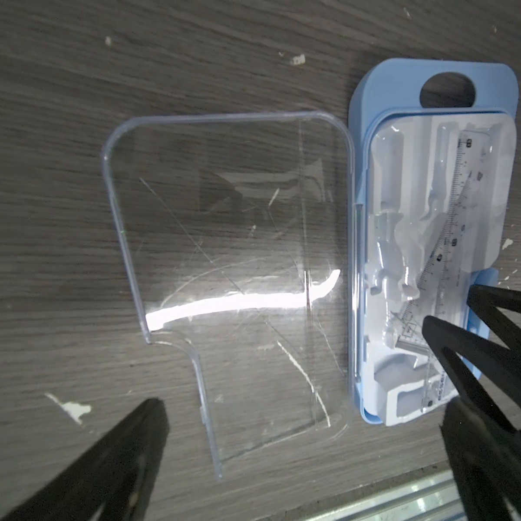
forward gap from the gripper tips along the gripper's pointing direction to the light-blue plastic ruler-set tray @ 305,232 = 7.8 cm.
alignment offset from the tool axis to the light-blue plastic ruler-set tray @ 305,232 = Right by 0.5 cm, up by 2.8 cm.
